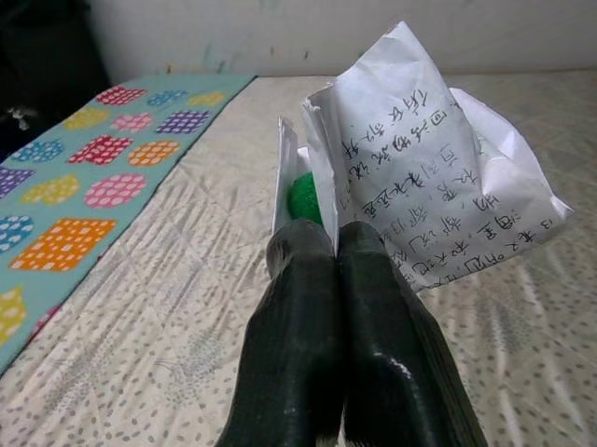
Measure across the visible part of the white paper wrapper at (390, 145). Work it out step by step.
Physical size ≈ 7.4 cm
Edges: (336, 79), (489, 266)
Size in pixels = √((489 − 336)² + (266 − 79)²) = 242 px
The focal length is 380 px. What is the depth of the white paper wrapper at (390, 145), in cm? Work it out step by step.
Distance = focal length × physical size / size in pixels = 380 × 7.4 / 242 = 11.6 cm
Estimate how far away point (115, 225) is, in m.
0.71
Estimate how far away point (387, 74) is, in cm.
11.3
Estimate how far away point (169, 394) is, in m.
0.44
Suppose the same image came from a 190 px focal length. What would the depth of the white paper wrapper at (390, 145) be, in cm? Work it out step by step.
Distance = focal length × physical size / size in pixels = 190 × 7.4 / 242 = 5.8 cm
